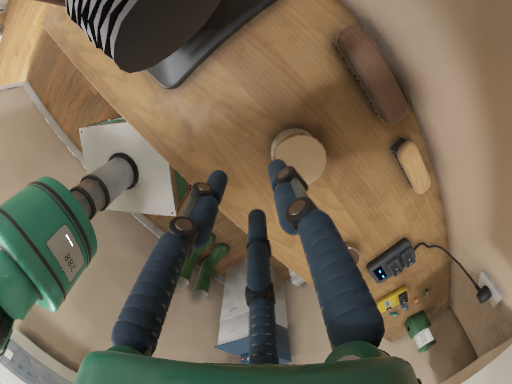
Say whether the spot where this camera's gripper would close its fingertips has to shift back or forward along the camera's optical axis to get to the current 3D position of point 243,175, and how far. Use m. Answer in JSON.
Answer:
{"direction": "forward", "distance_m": 0.154}

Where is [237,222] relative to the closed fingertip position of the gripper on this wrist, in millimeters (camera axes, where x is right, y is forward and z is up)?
(-28, 194, -50)

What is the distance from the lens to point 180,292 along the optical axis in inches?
48.56

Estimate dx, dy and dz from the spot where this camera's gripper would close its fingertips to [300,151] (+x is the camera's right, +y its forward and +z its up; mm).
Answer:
(59, 83, 52)

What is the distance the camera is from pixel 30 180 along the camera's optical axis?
2.341 ft

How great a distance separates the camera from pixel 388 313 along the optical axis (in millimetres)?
548

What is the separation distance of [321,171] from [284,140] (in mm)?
64

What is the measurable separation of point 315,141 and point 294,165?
0.040 metres

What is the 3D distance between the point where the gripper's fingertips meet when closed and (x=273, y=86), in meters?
0.175

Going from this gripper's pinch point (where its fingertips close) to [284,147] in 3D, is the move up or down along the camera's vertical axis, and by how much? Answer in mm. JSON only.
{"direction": "up", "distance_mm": 56}

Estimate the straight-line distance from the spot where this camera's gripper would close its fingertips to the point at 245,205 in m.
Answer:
0.180

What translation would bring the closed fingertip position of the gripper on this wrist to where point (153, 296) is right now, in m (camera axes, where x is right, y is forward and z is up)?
(-0.031, -0.106, -0.033)

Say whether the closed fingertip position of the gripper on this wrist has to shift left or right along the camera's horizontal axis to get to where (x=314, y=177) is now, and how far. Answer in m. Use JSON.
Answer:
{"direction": "right", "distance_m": 0.080}

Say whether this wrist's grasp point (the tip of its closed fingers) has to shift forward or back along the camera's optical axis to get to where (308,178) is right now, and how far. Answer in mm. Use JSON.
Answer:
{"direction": "forward", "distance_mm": 100}

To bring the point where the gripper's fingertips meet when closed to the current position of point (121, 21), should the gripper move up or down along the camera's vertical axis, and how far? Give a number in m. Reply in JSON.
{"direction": "up", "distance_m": 0.106}

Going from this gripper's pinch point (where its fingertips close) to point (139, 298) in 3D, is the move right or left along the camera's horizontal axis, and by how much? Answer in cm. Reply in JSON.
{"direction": "left", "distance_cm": 3.5}

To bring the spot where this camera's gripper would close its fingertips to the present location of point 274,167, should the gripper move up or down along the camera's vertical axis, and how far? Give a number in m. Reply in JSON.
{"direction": "up", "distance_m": 0.021}

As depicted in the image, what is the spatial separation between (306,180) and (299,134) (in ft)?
0.201

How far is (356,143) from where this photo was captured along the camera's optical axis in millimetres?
294

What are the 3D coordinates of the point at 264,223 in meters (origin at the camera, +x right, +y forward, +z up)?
(0.007, 0.172, -0.026)
